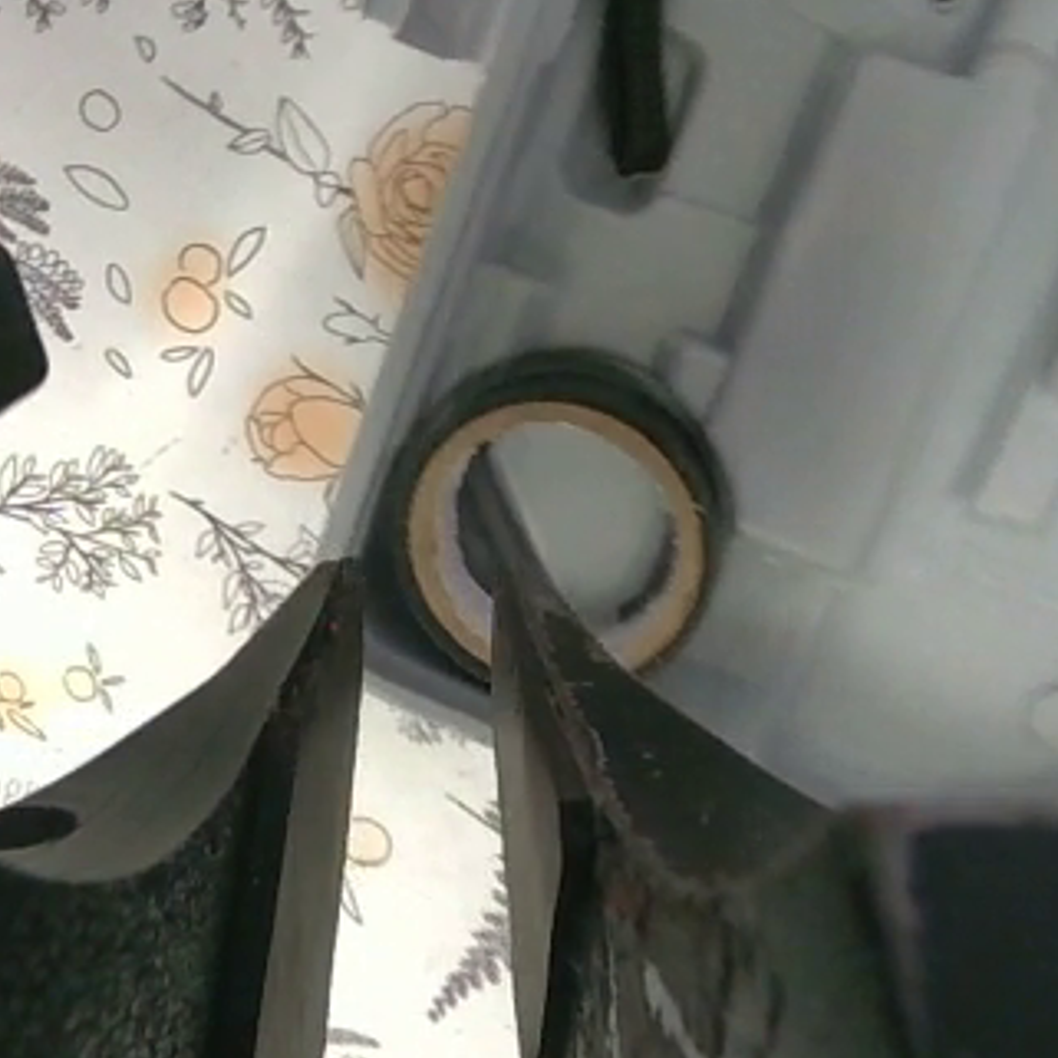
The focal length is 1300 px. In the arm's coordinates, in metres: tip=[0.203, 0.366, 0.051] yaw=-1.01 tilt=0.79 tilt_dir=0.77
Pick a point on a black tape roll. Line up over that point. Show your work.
Black tape roll: pixel (552, 499)
Going straight down, the gripper lands at: (459, 557)
Offset right in the picture ≈ 0.011 m
Offset up in the picture ≈ 0.006 m
Picture right, in the arm's axes = (cos(yaw), sin(yaw)) = (cos(-1.01), sin(-1.01)) = (0.532, -0.847)
Picture up, in the arm's axes = (-sin(yaw), cos(yaw)) = (0.847, 0.532)
Move = offset right * picture right + offset up * picture up = 0.011 * (0.532, -0.847) + 0.006 * (0.847, 0.532) = (0.011, -0.006) m
Goal = tip + move = (0.203, 0.366) + (0.011, -0.006) = (0.214, 0.360) m
Distance to move = sqrt(0.011^2 + (-0.006)^2) = 0.013 m
Lined up already (within 0.02 m)? 0.013 < 0.02, so yes
